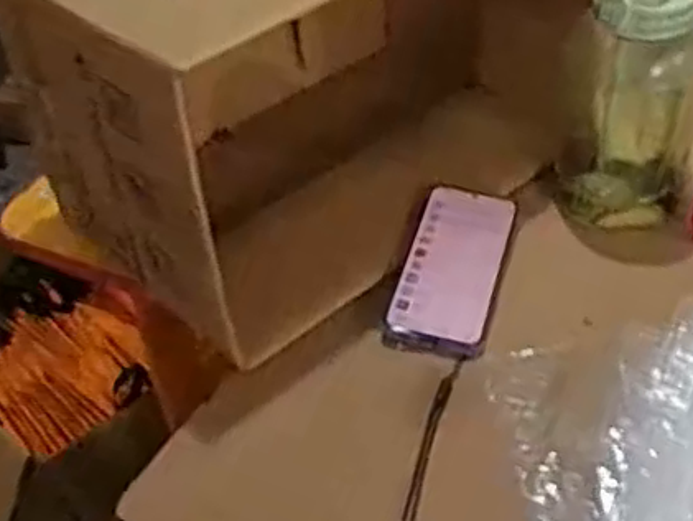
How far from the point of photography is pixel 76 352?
4.671 ft

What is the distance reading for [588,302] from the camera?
30.18 inches

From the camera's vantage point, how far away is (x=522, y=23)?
891 millimetres

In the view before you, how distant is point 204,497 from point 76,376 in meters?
0.844

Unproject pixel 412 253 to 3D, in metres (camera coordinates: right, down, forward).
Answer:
(0.053, -0.006, 0.788)

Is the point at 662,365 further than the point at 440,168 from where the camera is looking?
No

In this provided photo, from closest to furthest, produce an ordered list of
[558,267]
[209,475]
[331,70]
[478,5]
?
1. [209,475]
2. [558,267]
3. [478,5]
4. [331,70]

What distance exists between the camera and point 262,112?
1.007 meters

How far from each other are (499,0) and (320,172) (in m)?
0.232

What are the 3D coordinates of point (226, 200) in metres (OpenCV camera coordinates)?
(-0.114, -0.057, 0.935)

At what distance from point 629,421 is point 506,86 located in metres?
0.386

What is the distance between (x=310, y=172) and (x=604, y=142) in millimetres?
287

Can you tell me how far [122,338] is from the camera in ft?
4.790

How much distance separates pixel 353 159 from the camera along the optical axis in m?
0.951

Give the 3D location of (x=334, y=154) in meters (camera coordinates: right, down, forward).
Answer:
(-0.011, -0.104, 0.960)

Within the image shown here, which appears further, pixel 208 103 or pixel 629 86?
pixel 208 103

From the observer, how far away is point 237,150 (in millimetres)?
967

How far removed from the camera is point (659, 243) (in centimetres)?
80.4

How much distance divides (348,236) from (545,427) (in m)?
0.321

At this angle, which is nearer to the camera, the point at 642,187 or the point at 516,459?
the point at 516,459

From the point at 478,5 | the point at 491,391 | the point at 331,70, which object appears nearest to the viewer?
the point at 491,391

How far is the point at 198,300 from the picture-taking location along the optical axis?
2.319 ft

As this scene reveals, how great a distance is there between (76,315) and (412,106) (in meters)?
0.711
